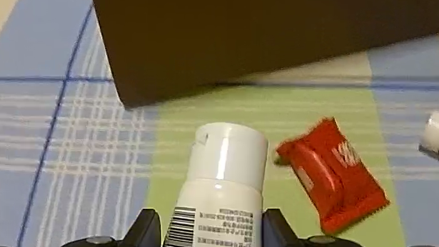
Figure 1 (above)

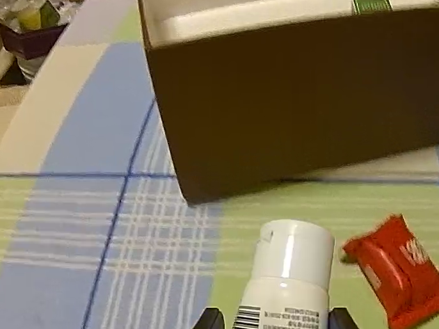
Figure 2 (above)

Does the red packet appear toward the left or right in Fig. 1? right
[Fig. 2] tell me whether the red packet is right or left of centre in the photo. right
